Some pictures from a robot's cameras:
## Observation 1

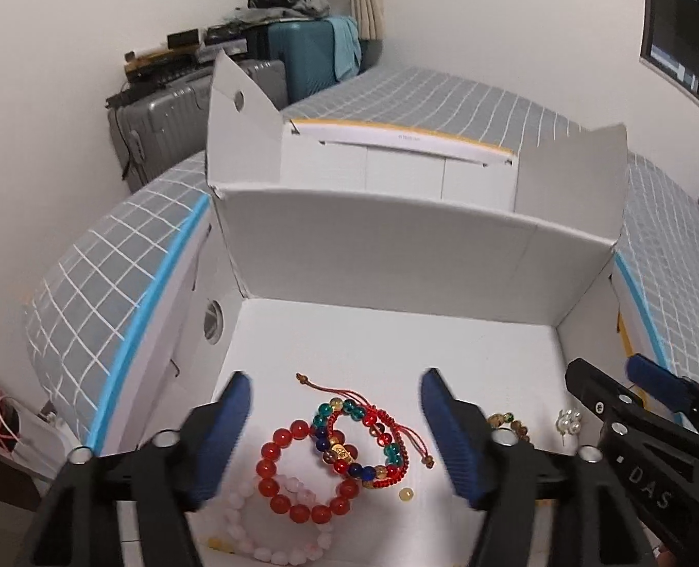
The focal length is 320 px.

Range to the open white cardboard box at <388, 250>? The estimated depth of the open white cardboard box at <388, 250> from the camera is 23.5 centimeters.
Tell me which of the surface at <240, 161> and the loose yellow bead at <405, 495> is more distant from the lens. In this photo, of the surface at <240, 161> and the loose yellow bead at <405, 495>, the more distant one is the surface at <240, 161>.
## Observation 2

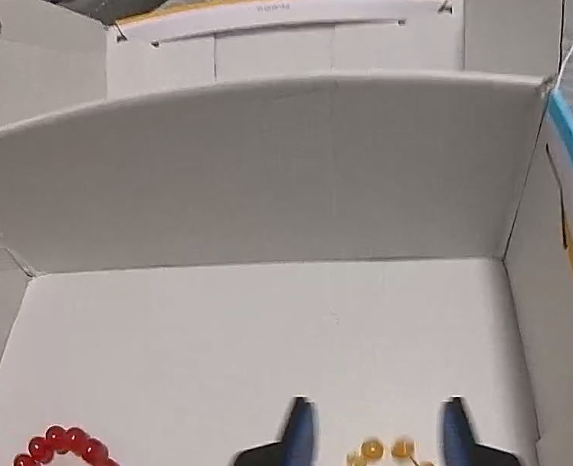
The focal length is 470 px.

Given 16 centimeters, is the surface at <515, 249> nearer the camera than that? nope
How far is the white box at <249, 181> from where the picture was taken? The white box at <249, 181> is at a depth of 23.8 centimeters.
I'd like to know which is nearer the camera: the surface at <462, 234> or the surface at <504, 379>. Of the surface at <462, 234> and the surface at <504, 379>, nearest the camera position is the surface at <504, 379>.
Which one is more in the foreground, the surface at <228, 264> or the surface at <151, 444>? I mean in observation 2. Of the surface at <151, 444> and the surface at <228, 264>, the one nearer the lens is the surface at <151, 444>.
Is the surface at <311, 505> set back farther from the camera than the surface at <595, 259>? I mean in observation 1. nope
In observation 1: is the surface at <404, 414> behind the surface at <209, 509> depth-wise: yep
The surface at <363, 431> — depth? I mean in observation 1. In camera coordinates, the surface at <363, 431> has a depth of 21.4 centimeters.
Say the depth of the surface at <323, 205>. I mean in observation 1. Along the camera's viewing axis, the surface at <323, 205> is 20.9 centimeters out.
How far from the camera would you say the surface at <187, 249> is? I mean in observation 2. The surface at <187, 249> sits 28.1 centimeters from the camera.
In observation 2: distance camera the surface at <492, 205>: The image puts the surface at <492, 205> at a depth of 22.8 centimeters.
